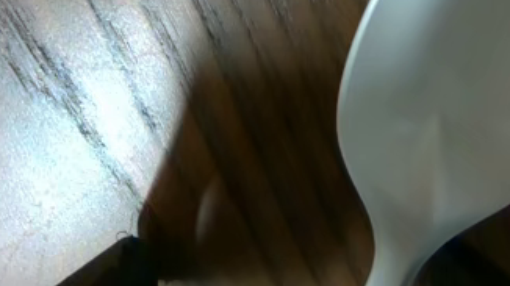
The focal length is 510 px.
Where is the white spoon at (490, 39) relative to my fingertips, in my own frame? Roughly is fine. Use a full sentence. The move that takes the tool tip to the white spoon, in its own frame, is 3 cm right, 4 cm up and 0 cm forward.
